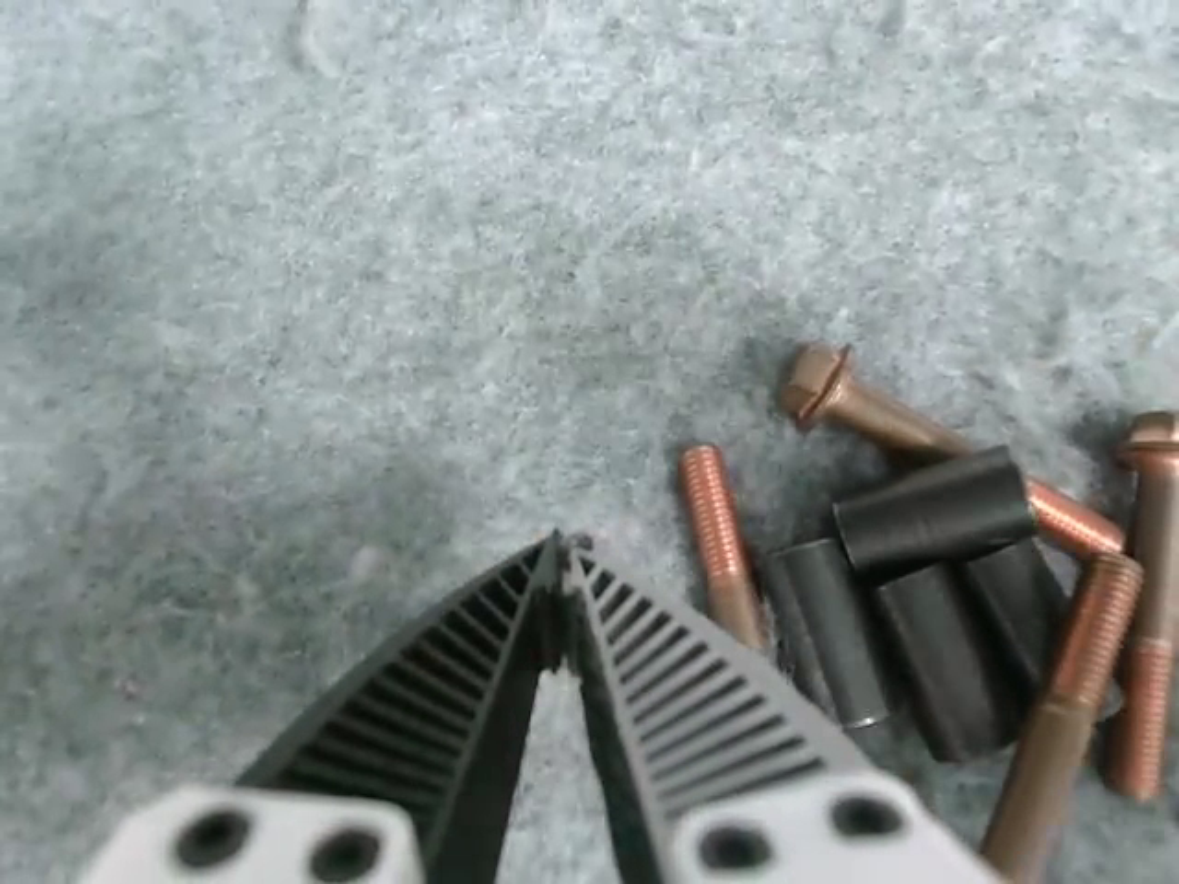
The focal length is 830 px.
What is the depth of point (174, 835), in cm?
7.1
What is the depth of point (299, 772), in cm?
8.4
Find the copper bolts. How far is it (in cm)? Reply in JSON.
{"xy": [721, 546], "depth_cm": 16.2}
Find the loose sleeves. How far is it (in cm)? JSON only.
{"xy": [931, 509], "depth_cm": 15.4}
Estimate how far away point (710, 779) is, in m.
0.081
